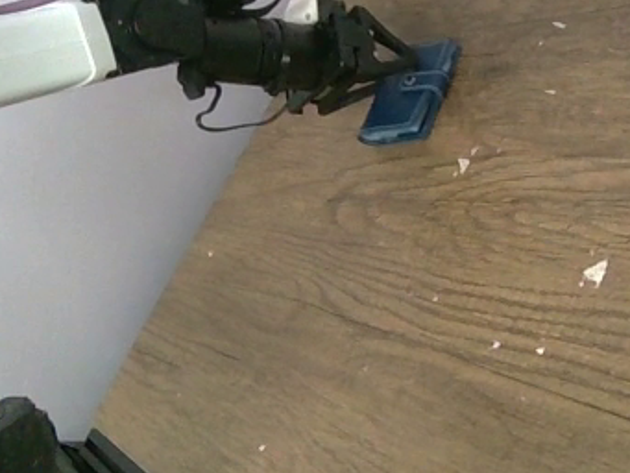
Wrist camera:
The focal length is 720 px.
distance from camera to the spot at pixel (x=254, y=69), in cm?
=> 57.0cm.
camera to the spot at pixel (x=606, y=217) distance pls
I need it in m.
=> 0.441m.
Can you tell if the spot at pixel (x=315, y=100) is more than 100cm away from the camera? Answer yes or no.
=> No.
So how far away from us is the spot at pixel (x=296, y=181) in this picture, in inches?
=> 28.6in.
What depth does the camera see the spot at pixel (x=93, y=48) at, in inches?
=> 18.9in.
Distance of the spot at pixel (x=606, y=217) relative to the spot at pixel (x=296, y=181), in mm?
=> 352mm.
